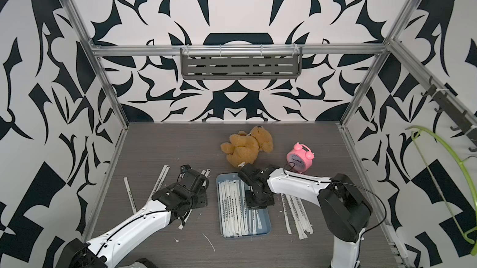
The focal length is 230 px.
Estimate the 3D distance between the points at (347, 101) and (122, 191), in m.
1.15
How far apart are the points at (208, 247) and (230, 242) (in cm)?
8.1
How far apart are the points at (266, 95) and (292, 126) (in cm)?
23.1
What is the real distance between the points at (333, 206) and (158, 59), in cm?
88.0
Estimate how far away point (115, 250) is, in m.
0.44
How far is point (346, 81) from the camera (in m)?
1.09
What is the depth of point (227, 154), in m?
1.06
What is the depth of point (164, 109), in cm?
120.8
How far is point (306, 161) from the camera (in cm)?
97.2
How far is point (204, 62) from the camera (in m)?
0.96
